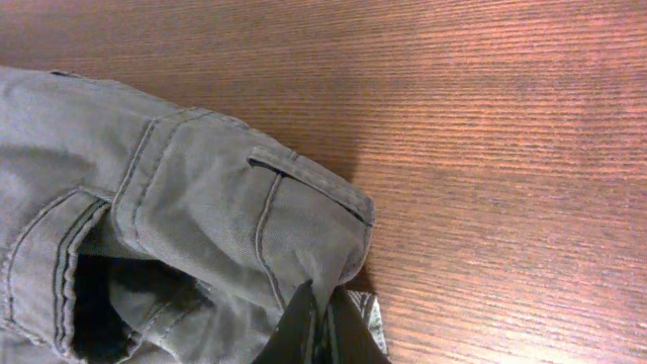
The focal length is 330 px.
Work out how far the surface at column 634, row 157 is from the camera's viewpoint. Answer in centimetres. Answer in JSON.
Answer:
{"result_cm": 13.4}
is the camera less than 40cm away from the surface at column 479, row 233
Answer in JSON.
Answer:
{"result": true}
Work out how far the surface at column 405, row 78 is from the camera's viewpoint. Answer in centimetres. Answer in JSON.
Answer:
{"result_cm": 16.3}
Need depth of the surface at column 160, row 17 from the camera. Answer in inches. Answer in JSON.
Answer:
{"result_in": 8.3}
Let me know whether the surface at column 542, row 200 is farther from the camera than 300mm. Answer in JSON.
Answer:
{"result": false}
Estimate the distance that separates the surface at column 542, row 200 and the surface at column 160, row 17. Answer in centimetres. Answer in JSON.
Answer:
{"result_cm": 24.2}
